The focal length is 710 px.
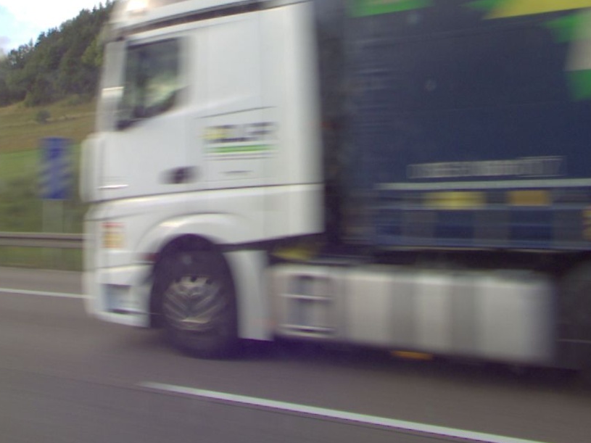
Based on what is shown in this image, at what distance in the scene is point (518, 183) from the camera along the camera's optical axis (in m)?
5.57

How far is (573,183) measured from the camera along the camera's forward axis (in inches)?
214

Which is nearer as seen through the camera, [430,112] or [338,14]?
[338,14]

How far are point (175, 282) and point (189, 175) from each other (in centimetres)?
98

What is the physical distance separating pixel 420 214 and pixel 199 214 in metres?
2.28

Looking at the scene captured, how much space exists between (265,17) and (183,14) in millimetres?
874

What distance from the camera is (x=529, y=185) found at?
5.52 meters

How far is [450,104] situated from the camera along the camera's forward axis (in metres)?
5.74

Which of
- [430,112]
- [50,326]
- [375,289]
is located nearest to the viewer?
[375,289]

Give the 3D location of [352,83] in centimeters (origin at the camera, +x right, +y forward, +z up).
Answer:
(46, 603, 110)

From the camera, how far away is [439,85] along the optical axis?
5845mm

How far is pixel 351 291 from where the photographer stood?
616 centimetres

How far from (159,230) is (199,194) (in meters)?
0.54

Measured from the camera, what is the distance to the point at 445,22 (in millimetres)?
5739

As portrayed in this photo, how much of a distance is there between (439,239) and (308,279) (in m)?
1.14

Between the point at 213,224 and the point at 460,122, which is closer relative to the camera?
the point at 460,122

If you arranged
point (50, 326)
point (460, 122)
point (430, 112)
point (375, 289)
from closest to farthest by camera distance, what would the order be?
point (460, 122)
point (375, 289)
point (430, 112)
point (50, 326)

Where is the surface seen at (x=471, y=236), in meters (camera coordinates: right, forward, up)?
(1.29, 5.70, -0.10)

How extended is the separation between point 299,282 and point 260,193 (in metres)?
0.82

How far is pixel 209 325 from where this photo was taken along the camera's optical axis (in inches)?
260

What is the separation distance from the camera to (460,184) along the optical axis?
18.8ft

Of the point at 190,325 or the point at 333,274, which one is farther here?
the point at 190,325

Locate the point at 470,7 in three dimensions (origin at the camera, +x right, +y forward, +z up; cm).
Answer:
(129, 563, 155)
